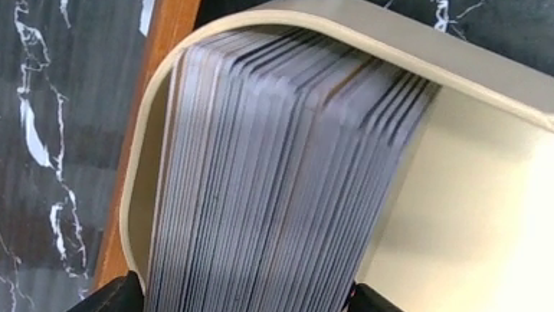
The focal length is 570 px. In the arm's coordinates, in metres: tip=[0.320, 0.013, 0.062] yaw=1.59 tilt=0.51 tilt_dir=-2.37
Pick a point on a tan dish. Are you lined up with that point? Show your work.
Tan dish: pixel (548, 235)
Where the gripper would land: (241, 290)
Gap right in the picture ≈ 0.075 m
Gap up in the picture ≈ 0.009 m
Picture right, in the arm's axes = (cos(yaw), sin(yaw)) = (cos(1.59), sin(1.59)) = (-0.019, 1.000)
Picture up, in the arm's axes = (-sin(yaw), cos(yaw)) = (-1.000, -0.019)
Move = gap right × picture right + gap up × picture up = 0.075 × (-0.019, 1.000) + 0.009 × (-1.000, -0.019) = (-0.010, 0.075) m
Target = tip + move = (0.320, 0.013) + (-0.010, 0.075) = (0.310, 0.088) m
Length of the move = √((-0.010)² + 0.075²) = 0.076 m
Lined up (within 0.02 m)? 0.076 ≥ 0.02, so no
